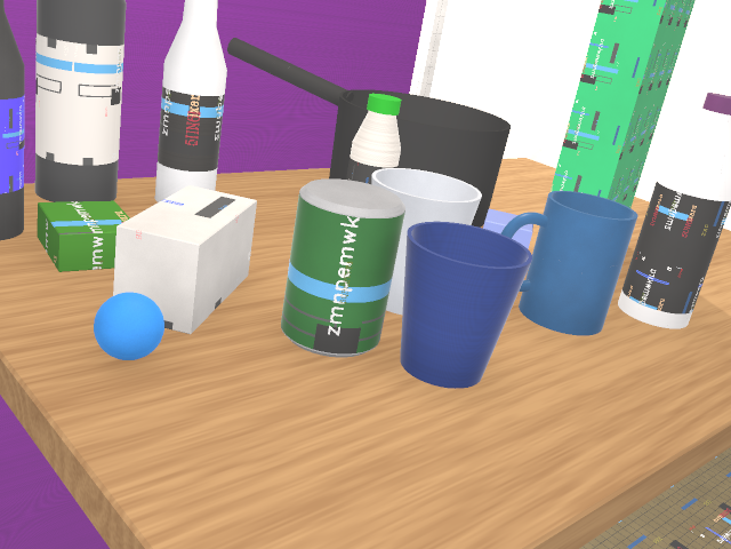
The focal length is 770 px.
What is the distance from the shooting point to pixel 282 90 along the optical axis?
130.7cm

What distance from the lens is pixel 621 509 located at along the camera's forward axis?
0.459m

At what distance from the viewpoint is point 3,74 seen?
1.898 feet

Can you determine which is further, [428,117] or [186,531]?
[428,117]

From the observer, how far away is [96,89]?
696mm

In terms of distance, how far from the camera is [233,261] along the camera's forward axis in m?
0.591

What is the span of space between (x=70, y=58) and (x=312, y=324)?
35.2 centimetres

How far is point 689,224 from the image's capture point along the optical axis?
659 mm

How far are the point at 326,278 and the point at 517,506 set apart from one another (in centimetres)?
19.0

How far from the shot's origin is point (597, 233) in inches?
24.03

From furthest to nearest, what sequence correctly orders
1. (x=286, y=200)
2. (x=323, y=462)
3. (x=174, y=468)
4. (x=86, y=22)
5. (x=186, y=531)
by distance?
1. (x=286, y=200)
2. (x=86, y=22)
3. (x=323, y=462)
4. (x=174, y=468)
5. (x=186, y=531)

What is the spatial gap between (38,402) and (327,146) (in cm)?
104.4

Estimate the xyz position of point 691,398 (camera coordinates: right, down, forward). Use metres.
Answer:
(0.243, 0.092, 0.571)

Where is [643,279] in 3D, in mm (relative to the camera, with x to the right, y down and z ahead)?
(251, 5, 691)

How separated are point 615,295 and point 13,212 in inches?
21.71

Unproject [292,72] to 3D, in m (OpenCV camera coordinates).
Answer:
(-0.088, -0.244, 0.927)

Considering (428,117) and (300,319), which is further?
(428,117)

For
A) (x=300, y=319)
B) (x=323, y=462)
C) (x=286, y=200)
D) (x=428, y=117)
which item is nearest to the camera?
(x=323, y=462)

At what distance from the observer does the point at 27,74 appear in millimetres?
1023

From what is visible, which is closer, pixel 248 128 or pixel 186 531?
pixel 186 531

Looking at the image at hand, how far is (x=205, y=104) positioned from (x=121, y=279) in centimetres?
26.8

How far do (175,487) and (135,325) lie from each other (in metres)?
0.120

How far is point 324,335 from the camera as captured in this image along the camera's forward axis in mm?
526
